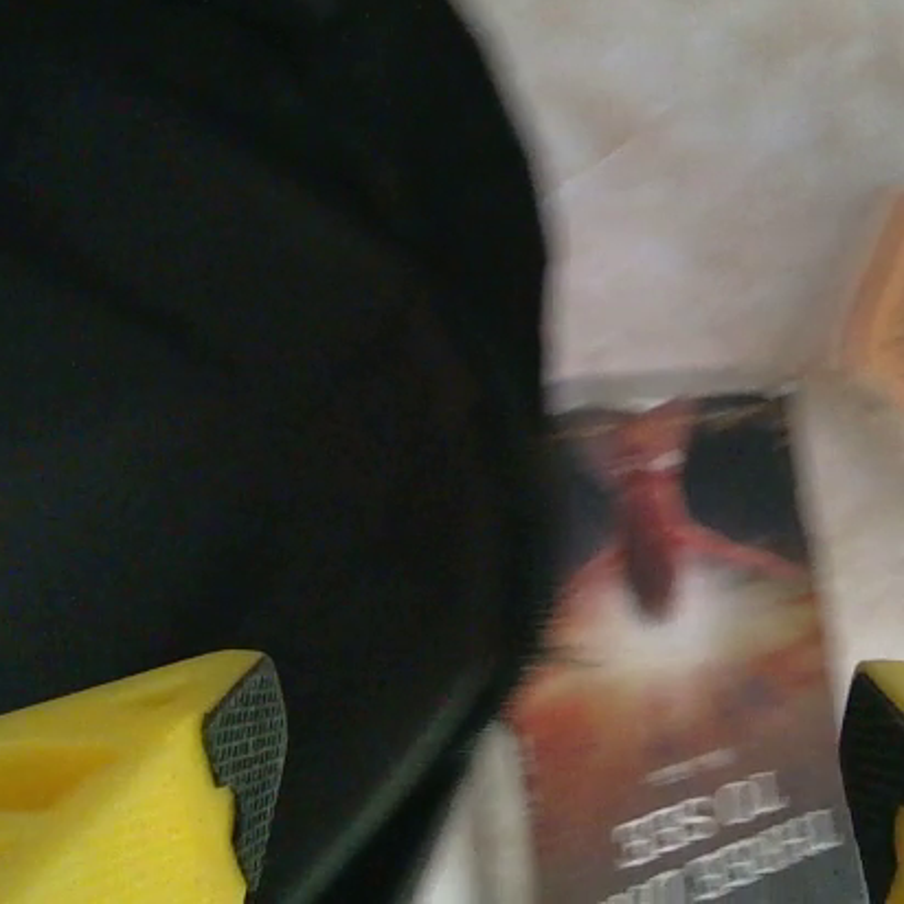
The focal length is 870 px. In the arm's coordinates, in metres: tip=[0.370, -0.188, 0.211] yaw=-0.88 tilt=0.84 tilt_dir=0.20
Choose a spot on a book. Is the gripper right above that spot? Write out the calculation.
Book: at (670, 716)
Going straight down, the gripper lands at: (274, 644)
Offset right in the picture ≈ 0.127 m
Offset up in the picture ≈ -0.023 m
Picture right, in the arm's axes = (cos(yaw), sin(yaw)) = (cos(-0.88), sin(-0.88)) = (0.637, -0.771)
Picture up, in the arm's axes = (-sin(yaw), cos(yaw)) = (0.771, 0.637)
Move = offset right × picture right + offset up × picture up = 0.127 × (0.637, -0.771) + (-0.023) × (0.771, 0.637) = (0.063, -0.113) m
Goal = tip + move = (0.370, -0.188) + (0.063, -0.113) = (0.433, -0.301) m
Distance to move = √(0.063² + (-0.113)²) = 0.129 m
Lined up (within 0.02 m)? 0.129 ≥ 0.02, so no
